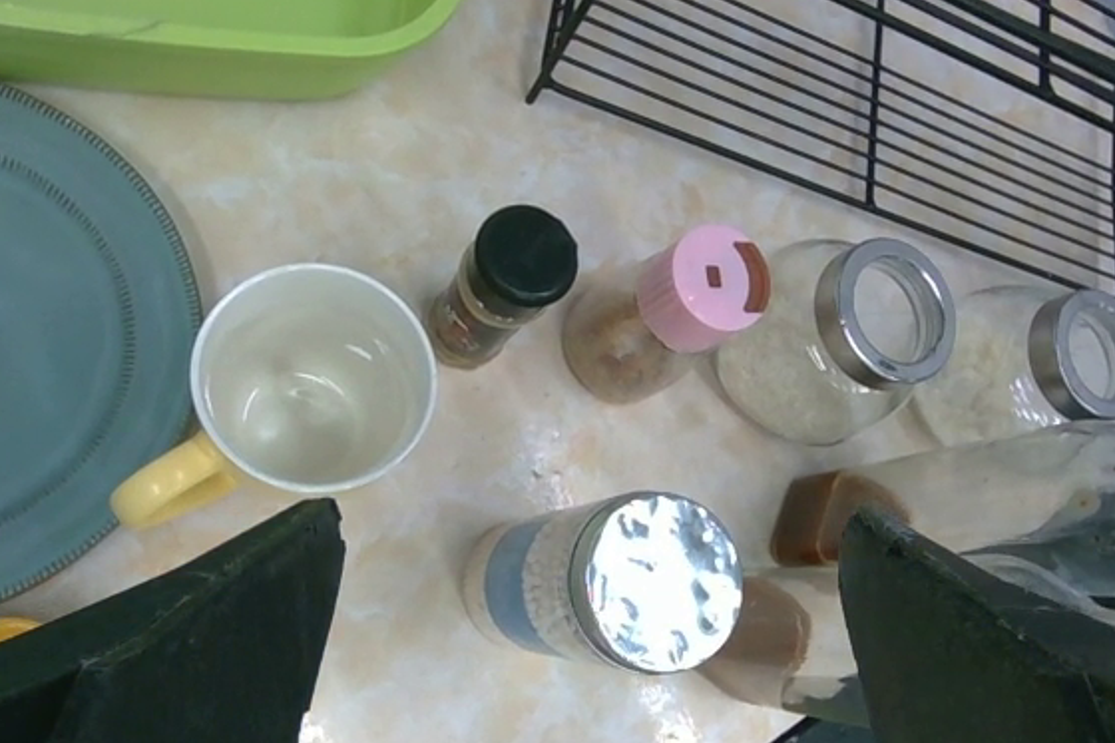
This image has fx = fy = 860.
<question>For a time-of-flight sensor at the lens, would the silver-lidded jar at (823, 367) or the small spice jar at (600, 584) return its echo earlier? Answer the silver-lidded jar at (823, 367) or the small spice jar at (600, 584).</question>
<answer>the small spice jar</answer>
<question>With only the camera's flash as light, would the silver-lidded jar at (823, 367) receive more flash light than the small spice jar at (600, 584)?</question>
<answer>no</answer>
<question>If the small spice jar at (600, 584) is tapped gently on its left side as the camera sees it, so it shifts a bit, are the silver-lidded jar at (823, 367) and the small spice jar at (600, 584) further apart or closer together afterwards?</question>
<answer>closer together</answer>
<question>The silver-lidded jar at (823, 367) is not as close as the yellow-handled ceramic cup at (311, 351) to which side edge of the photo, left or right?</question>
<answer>left</answer>
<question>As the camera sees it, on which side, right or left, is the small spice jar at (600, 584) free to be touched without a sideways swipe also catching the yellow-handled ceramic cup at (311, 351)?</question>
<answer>right</answer>
